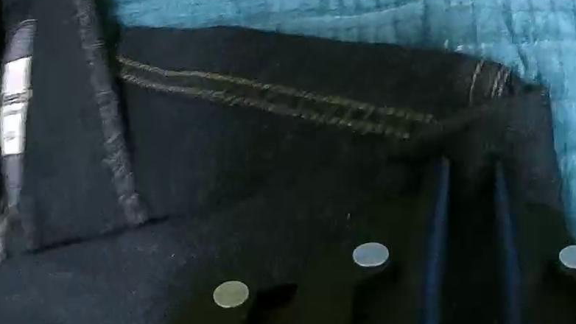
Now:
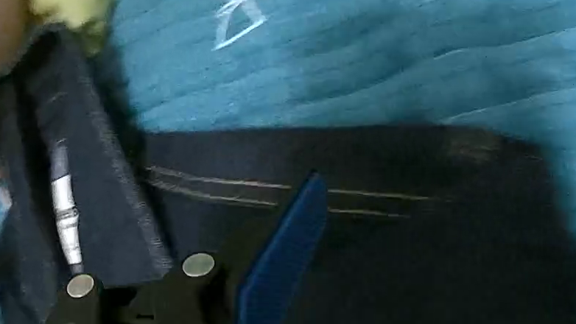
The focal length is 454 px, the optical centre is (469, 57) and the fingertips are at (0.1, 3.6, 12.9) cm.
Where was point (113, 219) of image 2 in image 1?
[69, 106]
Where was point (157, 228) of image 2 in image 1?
[119, 119]
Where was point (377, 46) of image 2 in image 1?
out of view
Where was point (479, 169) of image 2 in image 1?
[487, 97]
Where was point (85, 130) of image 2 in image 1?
[60, 10]
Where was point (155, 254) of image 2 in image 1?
[109, 147]
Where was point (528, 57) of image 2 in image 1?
[541, 8]
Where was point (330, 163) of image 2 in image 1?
[337, 72]
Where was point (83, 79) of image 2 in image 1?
out of view
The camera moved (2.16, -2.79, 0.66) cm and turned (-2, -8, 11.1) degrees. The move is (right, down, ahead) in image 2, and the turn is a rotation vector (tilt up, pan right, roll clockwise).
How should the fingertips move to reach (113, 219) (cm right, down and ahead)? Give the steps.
In image 1: (69, 106)
Lens distortion: too large to triangulate
Estimated depth ≈ 14.4 cm
Right of the camera ≈ -15.6 cm
Down from the camera ≈ 7.1 cm
Offset = (right, down, depth) − fingertips = (-15.6, 7.1, 14.4) − (0.1, 3.6, 12.9) = (-15.7, 3.5, 1.5) cm
Between the fingers? no
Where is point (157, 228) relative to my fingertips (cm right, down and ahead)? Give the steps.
In image 1: (119, 119)
Lens distortion: too large to triangulate
Estimated depth ≈ 14.6 cm
Right of the camera ≈ -13.0 cm
Down from the camera ≈ 7.1 cm
Offset = (right, down, depth) − fingertips = (-13.0, 7.1, 14.6) − (0.1, 3.6, 12.9) = (-13.1, 3.5, 1.7) cm
Between the fingers? no
